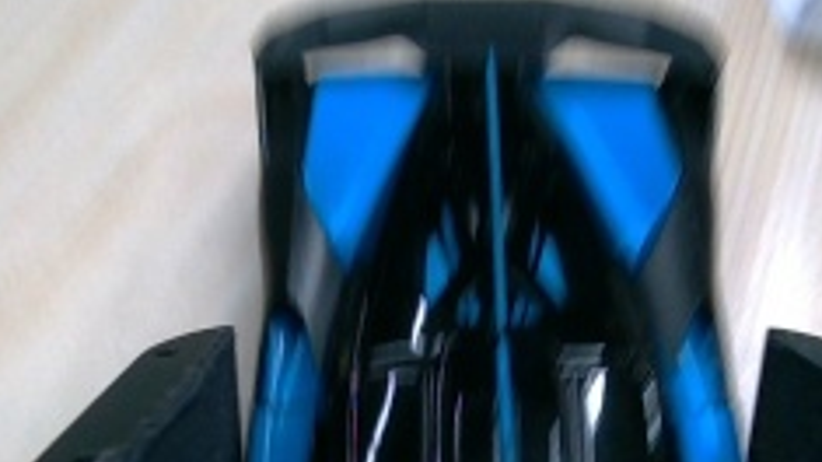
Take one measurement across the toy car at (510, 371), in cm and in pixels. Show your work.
Real size: about 5.2 cm
Edges: (260, 371), (722, 371)
Size in the image = 722 - 260 = 462 px
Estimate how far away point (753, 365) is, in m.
0.13
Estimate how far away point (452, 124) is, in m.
0.10
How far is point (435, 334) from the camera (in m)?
0.08
